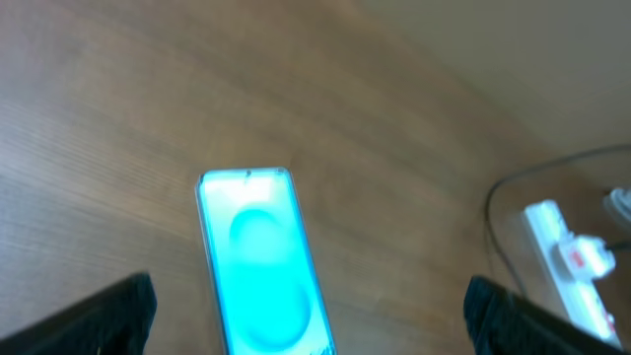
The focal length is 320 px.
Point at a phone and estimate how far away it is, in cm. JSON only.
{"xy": [274, 320], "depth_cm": 20.1}
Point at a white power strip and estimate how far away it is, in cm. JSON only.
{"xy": [590, 317], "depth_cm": 39.4}
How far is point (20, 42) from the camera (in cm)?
19.7
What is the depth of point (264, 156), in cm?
25.9
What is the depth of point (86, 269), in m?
0.169
